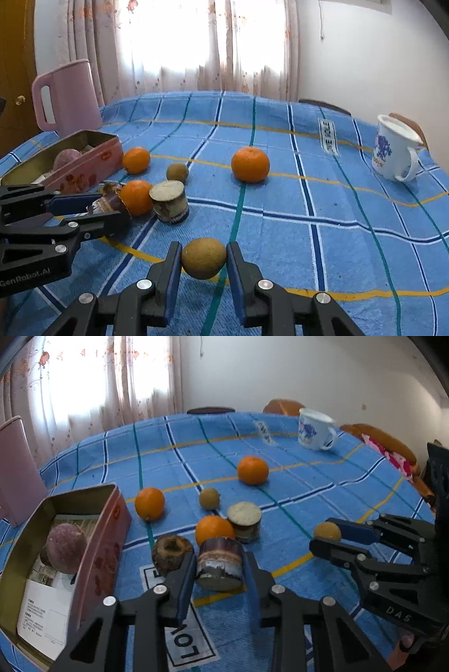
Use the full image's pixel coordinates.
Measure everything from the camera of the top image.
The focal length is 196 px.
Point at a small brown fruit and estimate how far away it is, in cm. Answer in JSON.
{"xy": [204, 258], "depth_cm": 10.7}
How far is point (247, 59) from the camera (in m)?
1.39
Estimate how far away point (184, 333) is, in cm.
10.0
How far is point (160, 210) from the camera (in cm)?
17.2
